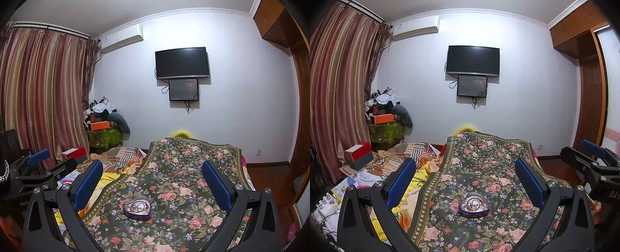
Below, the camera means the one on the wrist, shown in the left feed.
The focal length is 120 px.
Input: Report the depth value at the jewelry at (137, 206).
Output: 0.35 meters
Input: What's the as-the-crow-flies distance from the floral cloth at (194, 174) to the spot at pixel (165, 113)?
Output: 1.20 meters
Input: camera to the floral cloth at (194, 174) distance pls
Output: 0.57 meters
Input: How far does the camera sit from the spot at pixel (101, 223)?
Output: 0.27 meters
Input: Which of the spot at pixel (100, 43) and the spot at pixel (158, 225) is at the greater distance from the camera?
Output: The spot at pixel (100, 43)
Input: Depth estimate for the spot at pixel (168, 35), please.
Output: 1.38 meters
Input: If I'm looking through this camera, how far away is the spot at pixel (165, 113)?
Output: 1.68 meters
